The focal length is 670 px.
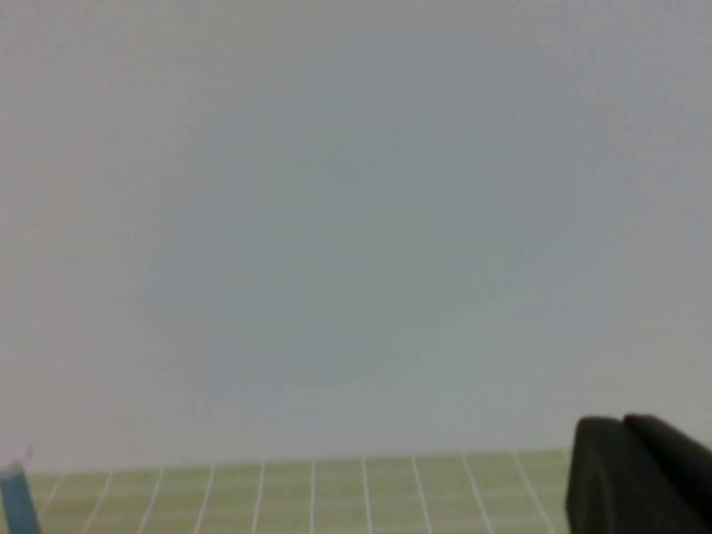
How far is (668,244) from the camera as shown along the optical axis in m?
0.618

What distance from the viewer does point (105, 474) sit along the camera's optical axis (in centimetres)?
67.6

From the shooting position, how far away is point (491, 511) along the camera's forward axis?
23.32 inches

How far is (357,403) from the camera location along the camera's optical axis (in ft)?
2.184

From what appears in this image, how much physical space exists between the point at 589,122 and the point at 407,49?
6.62 inches

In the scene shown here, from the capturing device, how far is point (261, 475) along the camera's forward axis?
2.173 feet

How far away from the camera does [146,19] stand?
0.548 meters

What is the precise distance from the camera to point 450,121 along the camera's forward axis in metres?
0.576

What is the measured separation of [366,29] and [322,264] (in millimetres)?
205

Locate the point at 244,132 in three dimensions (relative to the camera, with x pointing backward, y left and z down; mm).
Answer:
(-576, 88, -123)

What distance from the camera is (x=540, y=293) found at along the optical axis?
0.630m

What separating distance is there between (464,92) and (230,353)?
1.049 feet

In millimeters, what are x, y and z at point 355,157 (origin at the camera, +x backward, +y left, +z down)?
(-584, -7, -103)

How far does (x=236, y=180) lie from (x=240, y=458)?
0.285 meters

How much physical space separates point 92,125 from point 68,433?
305mm

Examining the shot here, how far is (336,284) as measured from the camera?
62.2 centimetres

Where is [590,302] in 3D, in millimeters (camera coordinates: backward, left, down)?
(-634, -227, 24)

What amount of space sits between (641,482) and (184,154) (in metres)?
0.538
